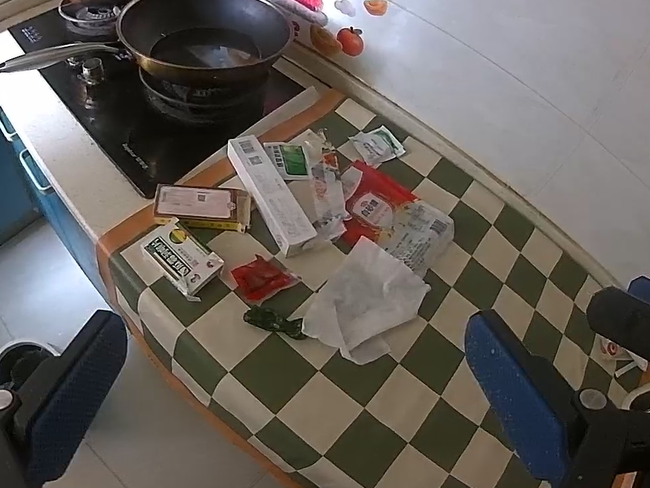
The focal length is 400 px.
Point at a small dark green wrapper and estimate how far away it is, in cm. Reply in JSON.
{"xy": [272, 323], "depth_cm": 51.8}
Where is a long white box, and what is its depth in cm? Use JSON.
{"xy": [269, 193], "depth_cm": 63.6}
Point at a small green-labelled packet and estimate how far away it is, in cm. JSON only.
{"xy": [292, 161], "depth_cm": 71.4}
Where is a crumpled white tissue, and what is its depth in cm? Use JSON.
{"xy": [369, 303], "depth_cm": 57.2}
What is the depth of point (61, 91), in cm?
70.0
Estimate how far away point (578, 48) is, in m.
0.506
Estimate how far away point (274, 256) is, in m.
0.596
